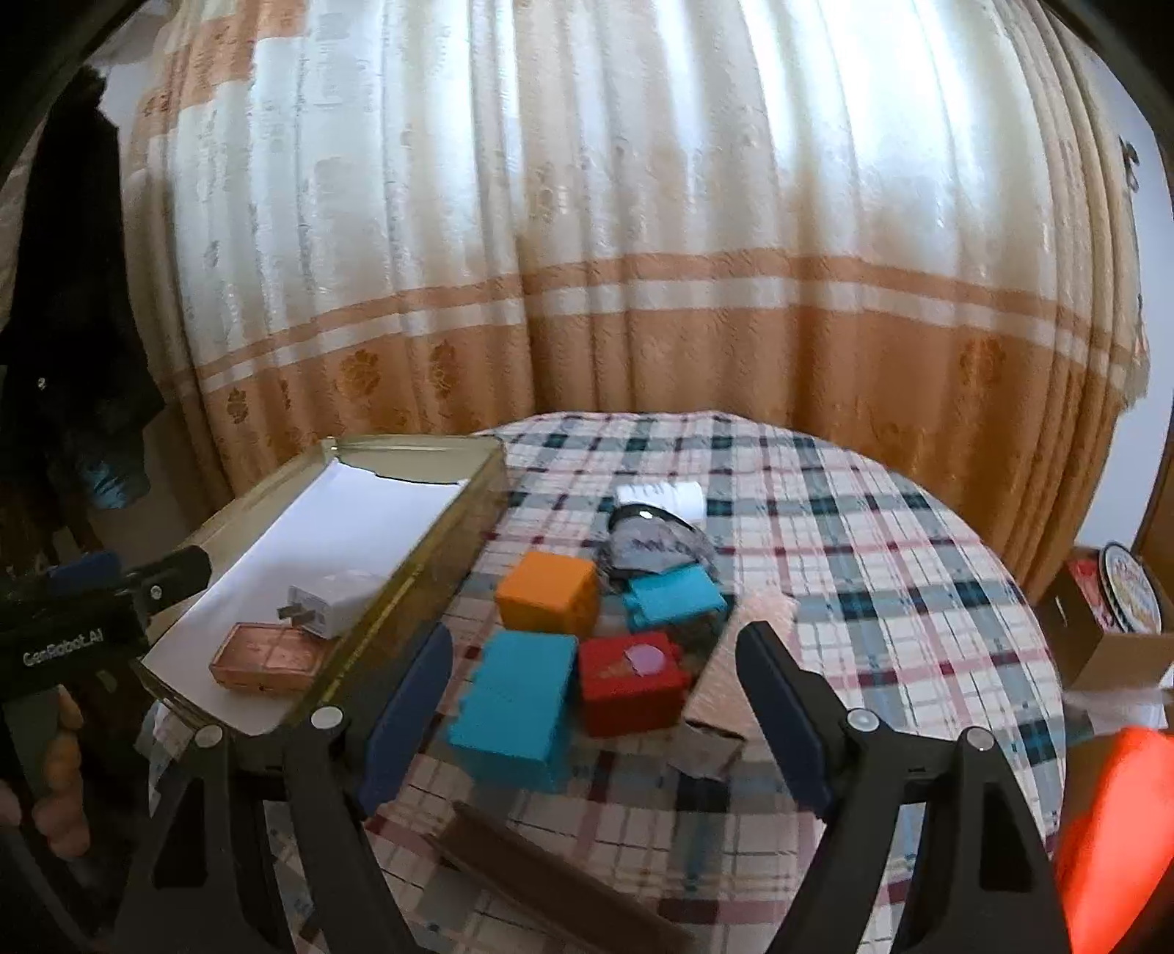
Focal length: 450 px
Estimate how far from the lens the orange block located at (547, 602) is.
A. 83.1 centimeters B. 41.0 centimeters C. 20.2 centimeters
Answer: C.
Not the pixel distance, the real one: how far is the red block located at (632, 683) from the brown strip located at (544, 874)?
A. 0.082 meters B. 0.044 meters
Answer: A.
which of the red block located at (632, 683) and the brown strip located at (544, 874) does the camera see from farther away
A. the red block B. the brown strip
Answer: A.
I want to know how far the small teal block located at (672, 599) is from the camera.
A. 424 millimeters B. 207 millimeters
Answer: B.
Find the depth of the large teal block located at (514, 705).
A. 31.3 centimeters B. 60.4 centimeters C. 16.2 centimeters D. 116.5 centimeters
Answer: C.
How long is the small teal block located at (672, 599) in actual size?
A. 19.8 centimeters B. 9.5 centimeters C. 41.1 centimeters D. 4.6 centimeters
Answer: D.
